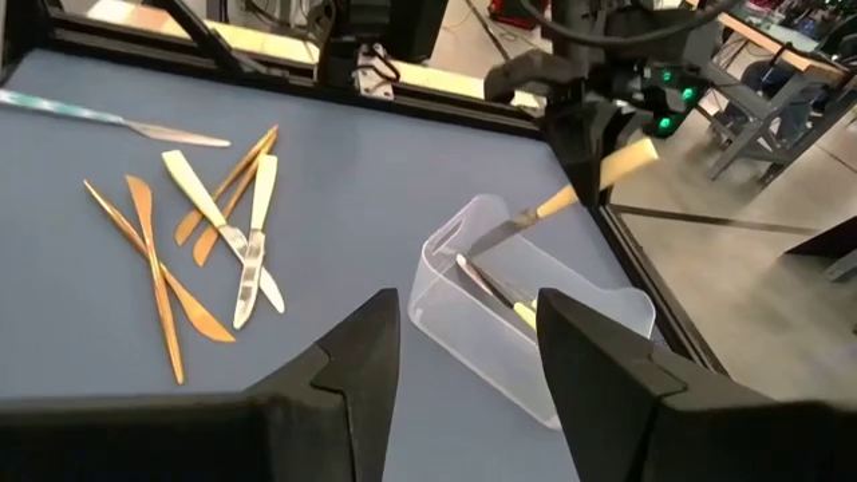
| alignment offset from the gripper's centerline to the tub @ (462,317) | 1.8 cm right / 13.1 cm down |
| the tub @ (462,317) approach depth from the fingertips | 21.6 cm |
